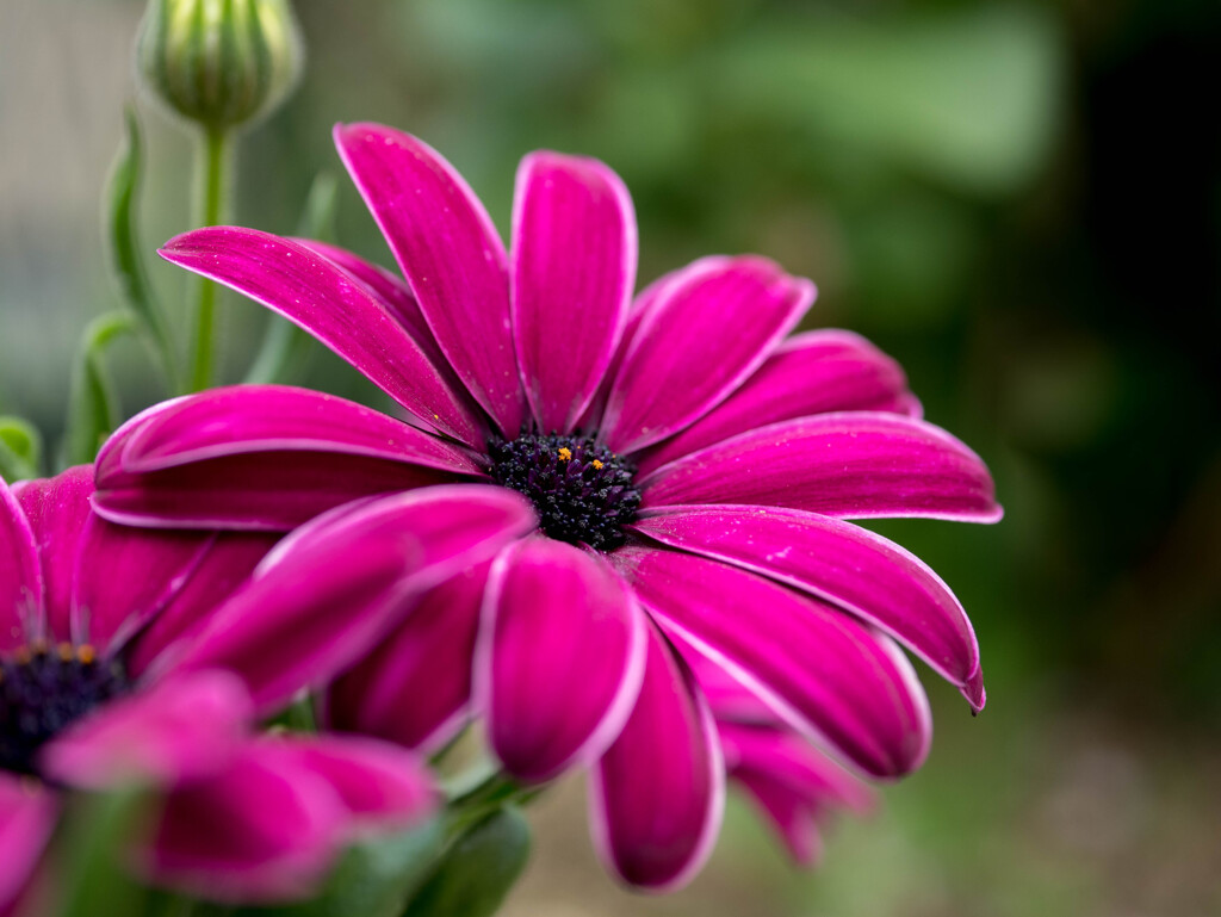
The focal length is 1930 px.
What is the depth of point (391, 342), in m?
0.135
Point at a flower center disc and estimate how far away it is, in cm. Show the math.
Pixel: (570, 487)
Edge pixels: (494, 442), (630, 520)
Apparent size = sqrt((630 - 494)^2 + (520 - 442)^2) = 157 px
Physical size: about 1.2 cm
Distance from the camera = focal length * physical size / apparent size = 1930 * 1.2 / 157 = 14.8 cm
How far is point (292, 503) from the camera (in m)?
0.119
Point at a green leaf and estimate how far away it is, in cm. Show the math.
Pixel: (132, 247)
Edge pixels: (124, 110), (171, 386)
Apparent size = sqrt((171 - 124)^2 + (386 - 110)^2) = 280 px
Physical size: about 2.2 cm
Distance from the camera = focal length * physical size / apparent size = 1930 * 2.2 / 280 = 15.2 cm
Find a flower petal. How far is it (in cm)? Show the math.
Pixel: (351, 584)
Edge pixels: (174, 670), (512, 493)
Apparent size = sqrt((512 - 174)^2 + (670 - 493)^2) = 382 px
Physical size: about 2.1 cm
Distance from the camera = focal length * physical size / apparent size = 1930 * 2.1 / 382 = 10.6 cm
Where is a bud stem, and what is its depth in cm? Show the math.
Pixel: (208, 215)
Edge pixels: (198, 391), (215, 128)
Apparent size = sqrt((215 - 198)^2 + (391 - 128)^2) = 264 px
Physical size: about 2.1 cm
Distance from the camera = focal length * physical size / apparent size = 1930 * 2.1 / 264 = 15.4 cm
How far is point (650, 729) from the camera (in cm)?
11.3
